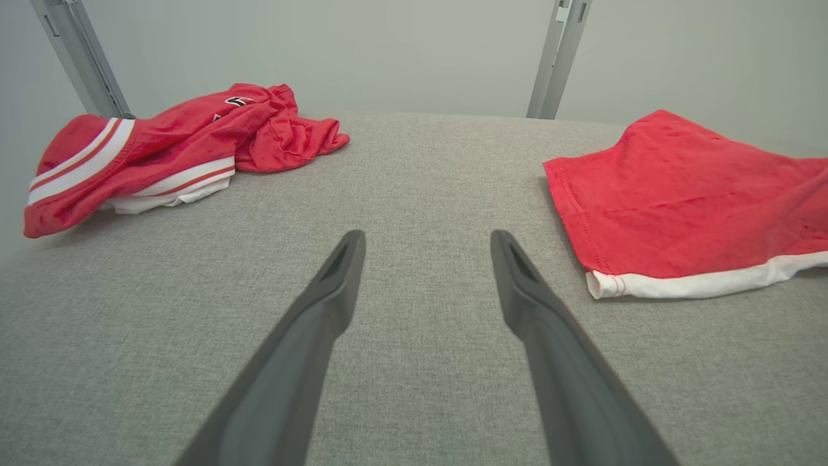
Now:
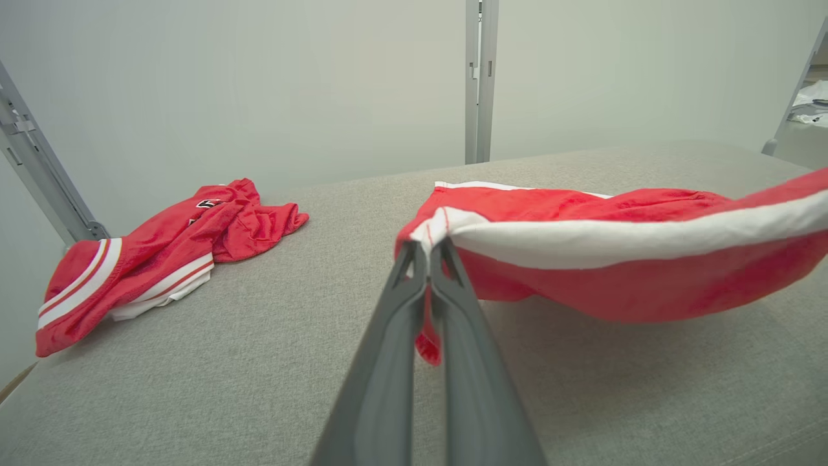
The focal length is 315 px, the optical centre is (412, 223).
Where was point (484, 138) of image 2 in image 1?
[554, 94]
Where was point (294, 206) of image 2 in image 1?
[334, 123]
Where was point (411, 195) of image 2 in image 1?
[471, 138]
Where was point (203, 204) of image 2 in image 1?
[233, 101]
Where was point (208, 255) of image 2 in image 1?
[229, 159]
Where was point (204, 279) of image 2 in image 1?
[221, 186]
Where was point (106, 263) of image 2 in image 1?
[111, 144]
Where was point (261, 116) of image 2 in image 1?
[313, 25]
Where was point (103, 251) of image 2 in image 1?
[110, 130]
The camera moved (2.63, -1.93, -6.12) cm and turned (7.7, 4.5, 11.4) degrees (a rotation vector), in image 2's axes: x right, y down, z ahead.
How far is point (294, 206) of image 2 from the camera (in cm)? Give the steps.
Same point in image 1: (334, 123)
Lens distortion: small
Without the rotation = (334, 123) rotated by (-7.7, -4.5, -11.4) degrees = (296, 185)
Parallax in y = 185 - 206 = -21 px
Pixels from centre = 185 - 223 = -38 px
Depth = (focal length * move down - pixels from centre * move ahead) / parallax = (315 * (-1.93) - (-38) * (-6.12)) / (-21) = (-607.95 - 232.56) / (-21) = -840.51 / (-21) = 40.0 cm
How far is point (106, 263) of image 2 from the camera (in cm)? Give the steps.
Same point in image 1: (111, 144)
Lens distortion: too large to triangulate
Estimated depth ~ 28.1 cm
